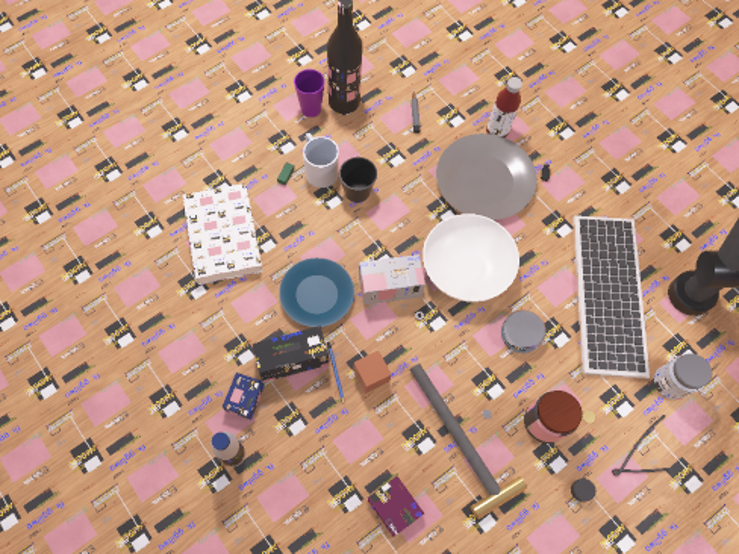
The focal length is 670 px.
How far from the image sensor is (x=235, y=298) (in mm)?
1411

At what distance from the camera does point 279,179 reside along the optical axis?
4.962 feet

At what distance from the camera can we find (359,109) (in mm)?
1616

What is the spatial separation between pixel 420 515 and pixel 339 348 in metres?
0.36

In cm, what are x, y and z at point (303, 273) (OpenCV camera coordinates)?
(-14.3, -0.7, 143.1)

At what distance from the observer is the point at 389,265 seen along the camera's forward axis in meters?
1.38

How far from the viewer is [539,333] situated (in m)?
1.37

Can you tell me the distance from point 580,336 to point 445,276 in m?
0.30

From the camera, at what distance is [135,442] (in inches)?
50.46

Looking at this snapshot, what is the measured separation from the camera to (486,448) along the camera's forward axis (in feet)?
4.30

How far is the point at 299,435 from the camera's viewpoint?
1.30m

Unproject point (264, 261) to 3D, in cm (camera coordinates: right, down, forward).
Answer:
(-23.1, -3.3, 144.9)

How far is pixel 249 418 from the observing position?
51.20 inches

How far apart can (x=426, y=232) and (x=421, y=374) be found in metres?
0.33

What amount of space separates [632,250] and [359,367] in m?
0.65

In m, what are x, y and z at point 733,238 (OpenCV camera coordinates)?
(0.656, -0.068, 1.260)
